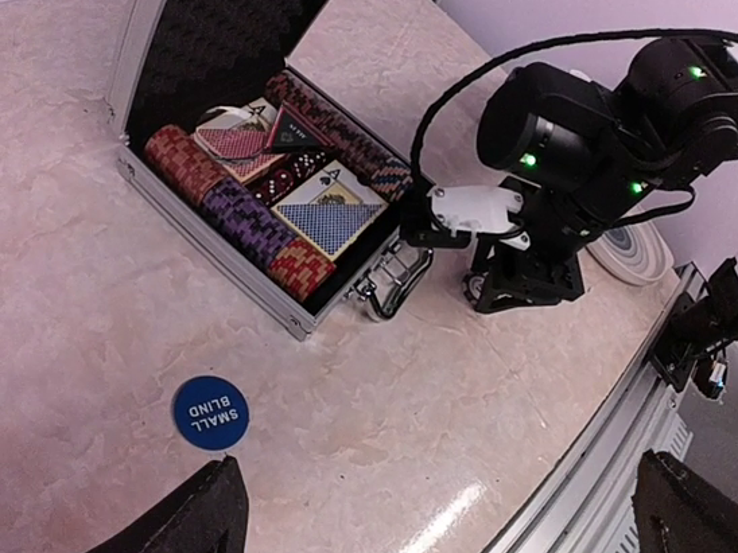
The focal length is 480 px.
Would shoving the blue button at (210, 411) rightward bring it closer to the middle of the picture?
yes
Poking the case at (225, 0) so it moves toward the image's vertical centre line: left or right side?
left
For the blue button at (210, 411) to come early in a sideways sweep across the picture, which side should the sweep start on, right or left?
left
